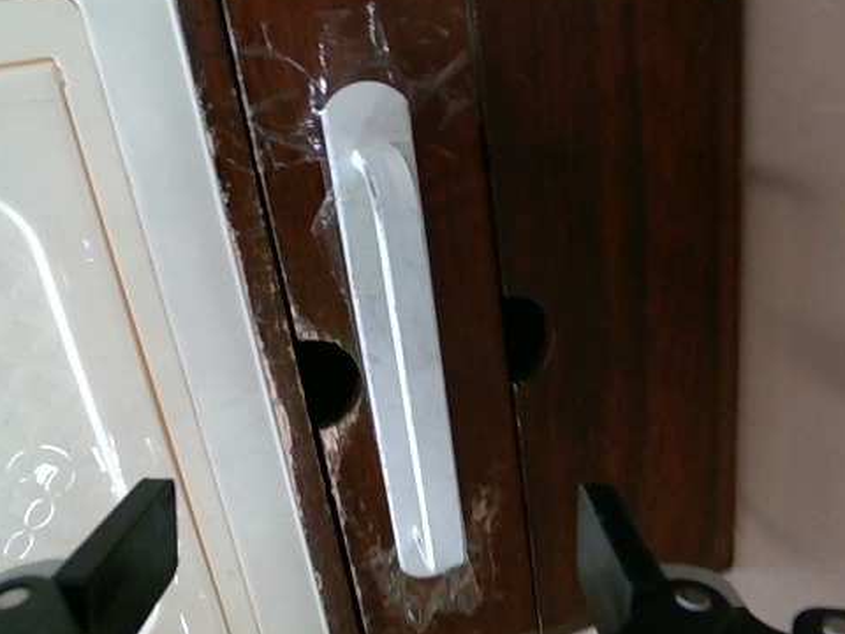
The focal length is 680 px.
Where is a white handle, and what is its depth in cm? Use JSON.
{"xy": [368, 131], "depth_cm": 23.3}
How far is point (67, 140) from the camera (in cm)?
22.4
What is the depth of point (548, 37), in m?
0.24
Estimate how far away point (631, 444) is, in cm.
31.5
